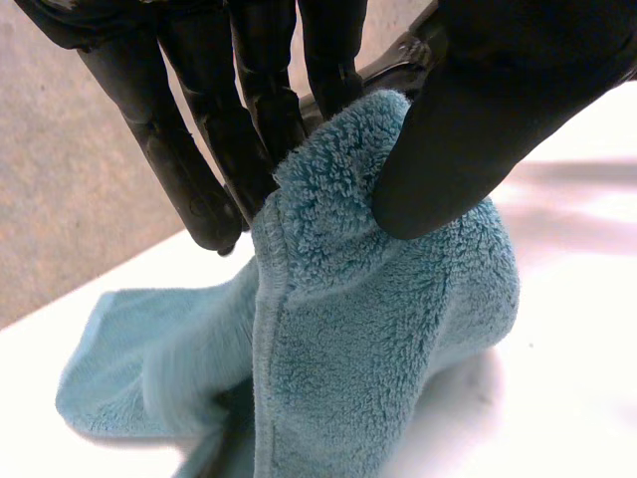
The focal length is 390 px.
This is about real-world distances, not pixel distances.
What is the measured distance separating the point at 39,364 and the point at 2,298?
0.21 m

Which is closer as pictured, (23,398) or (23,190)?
(23,398)

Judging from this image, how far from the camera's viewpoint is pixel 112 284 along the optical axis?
681 millimetres

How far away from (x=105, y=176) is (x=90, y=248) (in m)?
0.13

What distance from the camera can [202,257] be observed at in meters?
0.66

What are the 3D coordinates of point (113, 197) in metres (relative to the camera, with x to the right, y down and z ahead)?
(-0.379, -0.082, 0.716)

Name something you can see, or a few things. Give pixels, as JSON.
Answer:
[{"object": "white desk", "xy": [577, 399]}, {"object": "blue towel", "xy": [389, 339]}]

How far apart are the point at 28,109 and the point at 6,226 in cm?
19.5

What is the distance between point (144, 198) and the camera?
2.445 feet

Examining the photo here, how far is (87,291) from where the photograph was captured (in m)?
0.69

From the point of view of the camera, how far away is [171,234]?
78.4cm

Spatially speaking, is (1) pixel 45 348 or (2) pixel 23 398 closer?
(2) pixel 23 398

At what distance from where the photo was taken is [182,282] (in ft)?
2.02

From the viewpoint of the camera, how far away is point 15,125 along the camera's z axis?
618 millimetres

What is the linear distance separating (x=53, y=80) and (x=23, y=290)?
0.36 m

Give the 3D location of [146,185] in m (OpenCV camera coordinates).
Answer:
(-0.329, -0.108, 0.743)

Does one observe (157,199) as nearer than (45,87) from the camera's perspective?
No

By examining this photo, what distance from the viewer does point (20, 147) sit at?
627 millimetres
